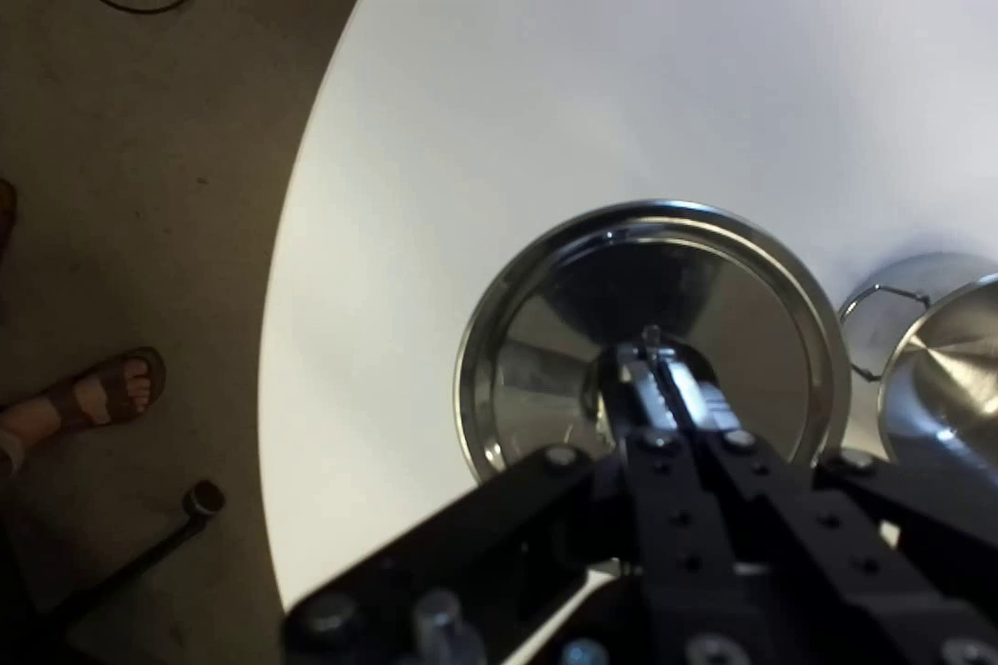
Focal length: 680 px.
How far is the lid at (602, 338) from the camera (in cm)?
17.7
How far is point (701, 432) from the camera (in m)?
0.14
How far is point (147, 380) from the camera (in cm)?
117.8
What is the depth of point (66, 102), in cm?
111.4
